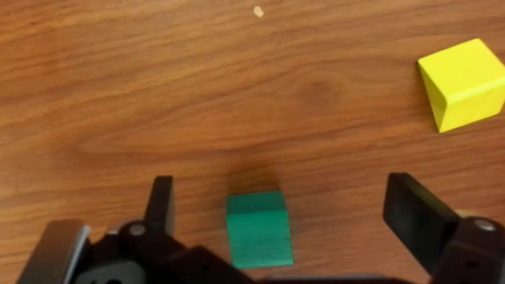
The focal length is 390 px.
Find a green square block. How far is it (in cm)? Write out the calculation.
Location: (261, 236)
Endpoints: (255, 193), (262, 267)
Apparent size = √((262 - 255)² + (267 - 193)²) = 74 px
True size ≈ 3.8 cm
Distance from the camera = focal length × true size / apparent size = 390 × 3.8 / 74 = 20.0 cm
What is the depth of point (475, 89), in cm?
17.6
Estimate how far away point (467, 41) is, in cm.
19.0
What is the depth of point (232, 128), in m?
0.21
